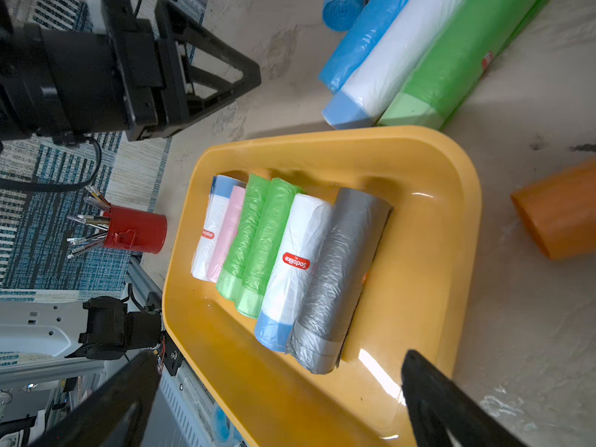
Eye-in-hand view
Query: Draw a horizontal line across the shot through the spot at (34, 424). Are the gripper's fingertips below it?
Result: No.
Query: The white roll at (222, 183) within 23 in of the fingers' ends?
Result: Yes.
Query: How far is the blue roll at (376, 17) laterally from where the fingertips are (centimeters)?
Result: Right by 9.1 cm.
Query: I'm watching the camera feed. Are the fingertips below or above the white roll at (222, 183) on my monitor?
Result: Below.
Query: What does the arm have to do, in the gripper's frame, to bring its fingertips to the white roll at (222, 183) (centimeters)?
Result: Left by 8.5 cm, down by 2.9 cm, forward by 28.7 cm.
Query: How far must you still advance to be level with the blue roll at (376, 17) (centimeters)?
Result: 23.3 cm.
